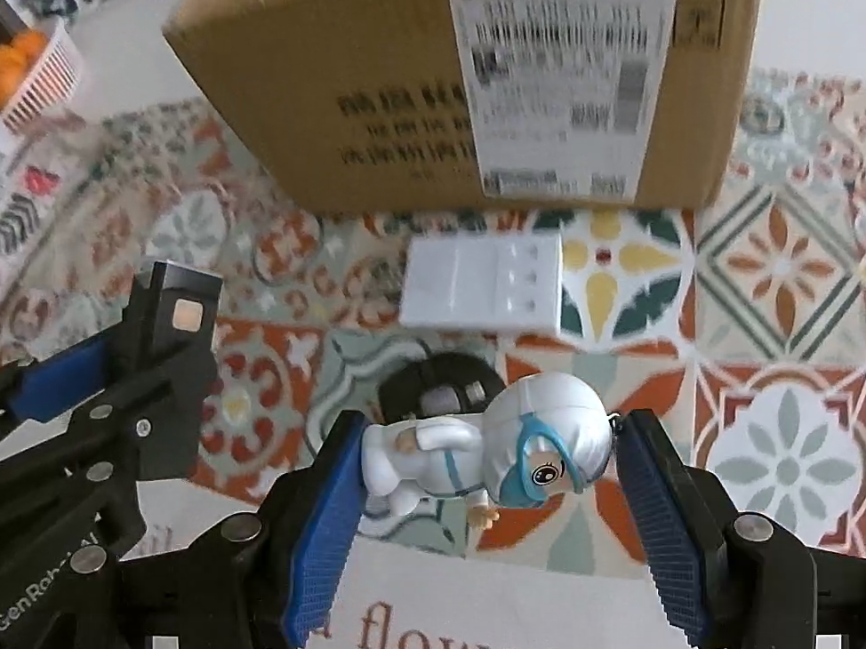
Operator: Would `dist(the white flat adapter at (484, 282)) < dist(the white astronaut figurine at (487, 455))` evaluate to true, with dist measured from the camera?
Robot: no
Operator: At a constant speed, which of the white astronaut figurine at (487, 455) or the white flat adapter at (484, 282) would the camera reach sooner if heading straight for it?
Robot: the white astronaut figurine
